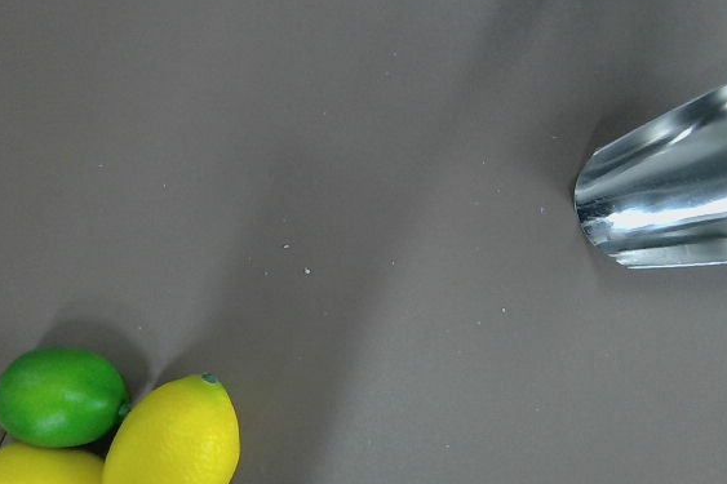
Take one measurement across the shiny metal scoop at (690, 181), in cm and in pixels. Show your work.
True size ≈ 9.0 cm
Edge pixels: (685, 104), (696, 265)
Size in the image = √((696 − 685)² + (265 − 104)²) = 161 px
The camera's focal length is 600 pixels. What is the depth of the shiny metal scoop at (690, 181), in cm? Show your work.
Distance from the camera = focal length × true size ÷ size in the image = 600 × 9.0 ÷ 161 = 33.5 cm
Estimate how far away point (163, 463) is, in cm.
30.4
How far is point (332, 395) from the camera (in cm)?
35.4
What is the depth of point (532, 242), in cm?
34.9
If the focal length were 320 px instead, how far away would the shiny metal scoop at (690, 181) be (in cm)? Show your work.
Distance from the camera = focal length × true size ÷ size in the image = 320 × 9.0 ÷ 161 = 17.9 cm
